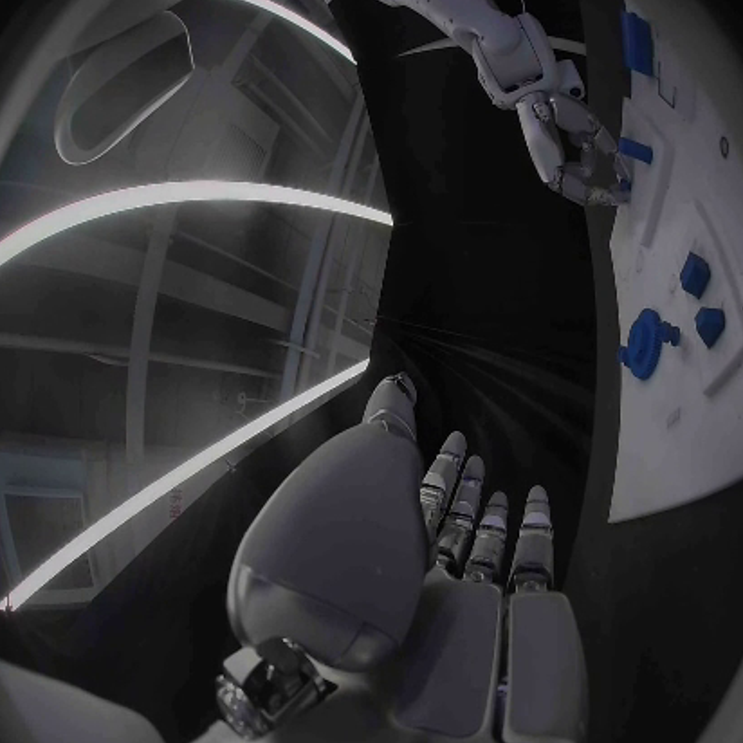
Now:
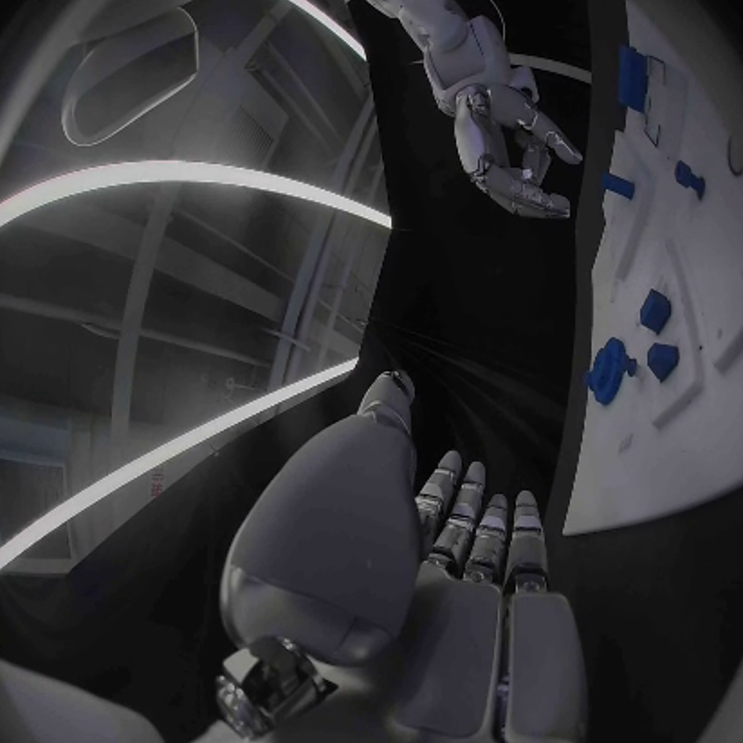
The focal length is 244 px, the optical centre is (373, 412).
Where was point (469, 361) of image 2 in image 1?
[483, 350]
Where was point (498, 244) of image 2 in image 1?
[502, 228]
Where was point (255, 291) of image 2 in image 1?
[260, 303]
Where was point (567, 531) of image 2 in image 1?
[613, 517]
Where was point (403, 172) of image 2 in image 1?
[400, 166]
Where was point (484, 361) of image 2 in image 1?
[497, 348]
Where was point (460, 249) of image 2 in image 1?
[464, 237]
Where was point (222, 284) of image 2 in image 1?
[227, 300]
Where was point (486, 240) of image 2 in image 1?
[489, 225]
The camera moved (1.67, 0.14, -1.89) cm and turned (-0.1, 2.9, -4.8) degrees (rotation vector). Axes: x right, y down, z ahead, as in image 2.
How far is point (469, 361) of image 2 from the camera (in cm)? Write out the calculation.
In image 1: (483, 350)
Lens distortion: too large to triangulate
Depth ≈ 114.7 cm
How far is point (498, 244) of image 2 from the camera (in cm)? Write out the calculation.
In image 1: (502, 228)
Lens distortion: too large to triangulate
Depth ≈ 107.8 cm
